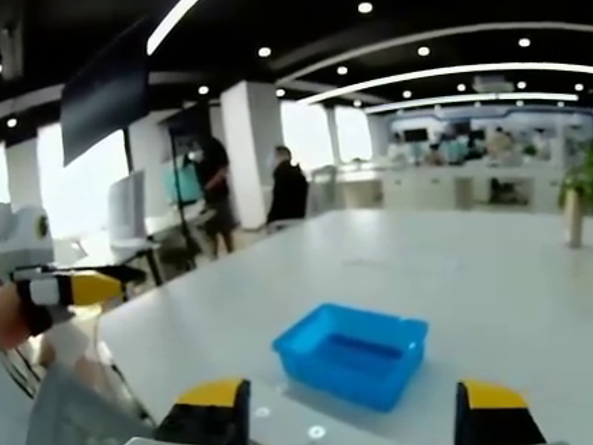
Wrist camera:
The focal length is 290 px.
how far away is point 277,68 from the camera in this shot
Close to 12.5 ft.
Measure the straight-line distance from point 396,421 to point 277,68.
I get 14.3 ft.
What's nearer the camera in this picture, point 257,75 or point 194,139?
Should be point 194,139.
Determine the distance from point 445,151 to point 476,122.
Approximately 2.8 ft.
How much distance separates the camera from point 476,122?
14.2 ft from the camera.
